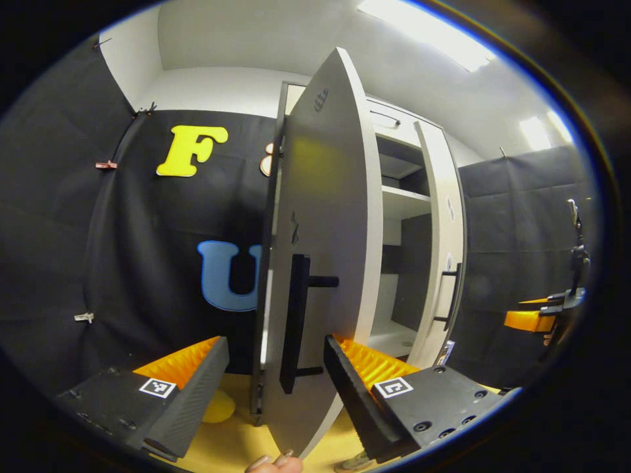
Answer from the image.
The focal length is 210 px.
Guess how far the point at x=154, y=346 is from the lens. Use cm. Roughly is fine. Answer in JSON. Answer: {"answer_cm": 57}
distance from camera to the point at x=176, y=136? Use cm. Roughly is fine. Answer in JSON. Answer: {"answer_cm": 71}
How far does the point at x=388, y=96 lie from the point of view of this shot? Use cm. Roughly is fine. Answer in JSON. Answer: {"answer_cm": 130}
